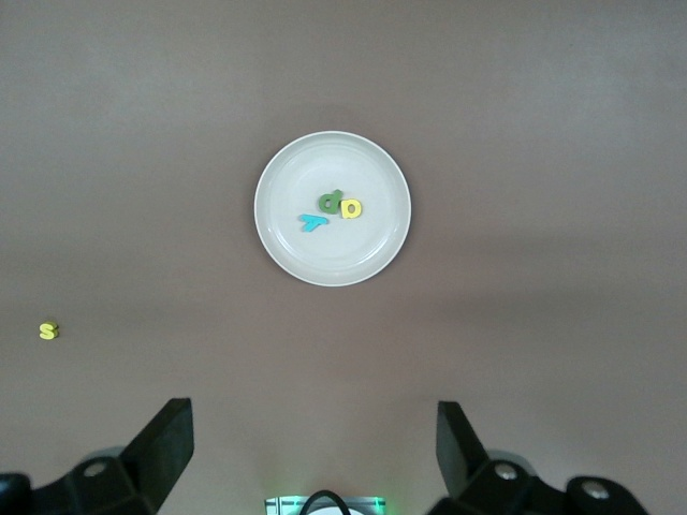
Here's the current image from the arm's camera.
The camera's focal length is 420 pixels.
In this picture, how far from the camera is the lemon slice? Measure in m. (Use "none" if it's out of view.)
none
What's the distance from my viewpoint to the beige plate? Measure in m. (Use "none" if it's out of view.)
0.552
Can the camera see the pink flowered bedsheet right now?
no
